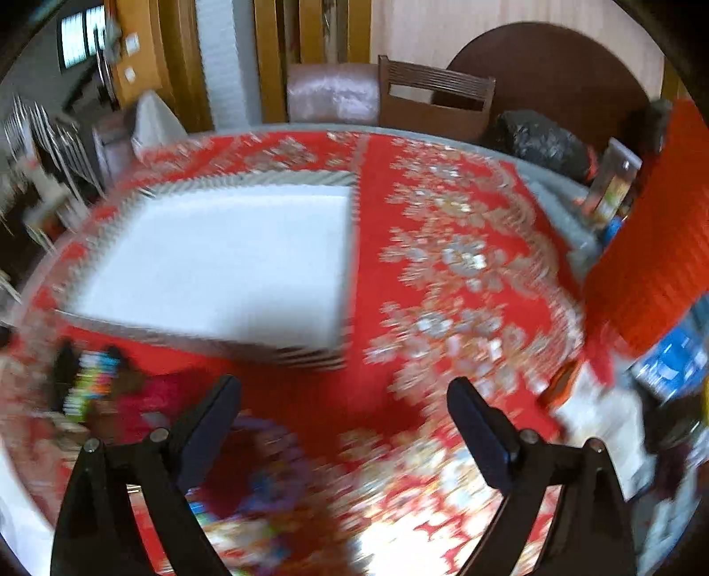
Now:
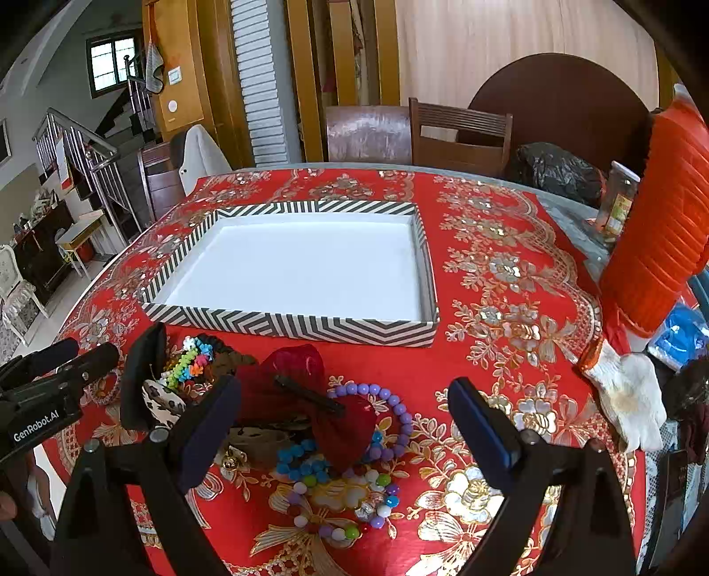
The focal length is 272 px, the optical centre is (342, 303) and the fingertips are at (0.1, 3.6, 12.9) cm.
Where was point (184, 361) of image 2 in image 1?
[92, 378]
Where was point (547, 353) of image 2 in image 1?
[506, 379]
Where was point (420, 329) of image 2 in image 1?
[319, 356]
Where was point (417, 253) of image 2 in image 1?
[347, 237]
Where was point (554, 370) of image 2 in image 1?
[511, 404]
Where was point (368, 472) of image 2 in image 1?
[257, 519]
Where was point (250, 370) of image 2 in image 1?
[136, 403]
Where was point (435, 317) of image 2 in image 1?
[339, 341]
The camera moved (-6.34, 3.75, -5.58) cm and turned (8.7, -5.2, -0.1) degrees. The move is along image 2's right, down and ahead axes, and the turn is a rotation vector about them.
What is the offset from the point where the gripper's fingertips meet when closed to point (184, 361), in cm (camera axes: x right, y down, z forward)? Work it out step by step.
Match in image 1: (92, 378)
Lens distortion: too large to triangulate
Depth ≈ 22.1 cm
Right of the camera ≈ -14.9 cm
Down from the camera ≈ 5.5 cm
Offset = (right, down, depth) - fingertips = (-14.9, 5.5, 22.1) - (0.1, 3.6, 12.9) = (-15.0, 1.9, 9.2) cm
Between the fingers? no
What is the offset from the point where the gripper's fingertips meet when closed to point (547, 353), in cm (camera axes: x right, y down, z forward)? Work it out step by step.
Match in image 1: (506, 379)
Lens distortion: large, but it mostly cancels out here
With the camera's turn undone = (506, 379) rotated by (-8.7, 5.2, 0.1) degrees = (553, 433)
Disparity in y = 433 - 353 = 80 px
Pixels from centre = 433 - 303 = 130 px
Depth = (focal length × move down - pixels from centre × move ahead) / disparity = (272 × 3.75 - 130 × (-5.58)) / 80 = (1020 - (-725.4)) / 80 = 1745.4 / 80 = 21.8 cm
Right of the camera ≈ 21.2 cm
Down from the camera ≈ 5.2 cm
Offset = (right, down, depth) - fingertips = (21.2, 5.2, 21.8) - (0.1, 3.6, 12.9) = (21.1, 1.6, 8.9) cm
Between the fingers? no
